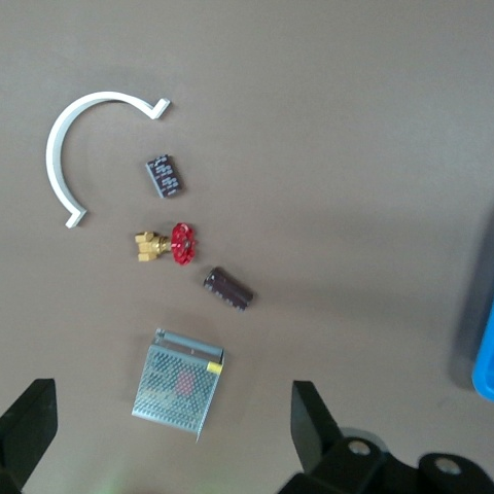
Q: Which direction, right or left, must x grow across the image so that the white curved clip gets a larger x than the red handwheel?
A: left
Q: Would you be wrong to say the white curved clip is in neither the centre nor the left of the picture?
A: yes
Q: To set a sponge in the same half of the image as the red-handled brass valve, should the robot put it in the left or right half?
A: left
Q: Would a small rightward step of the gripper, as seen by the wrist camera, shrink its side-to-side gap to the red-handled brass valve?
A: no
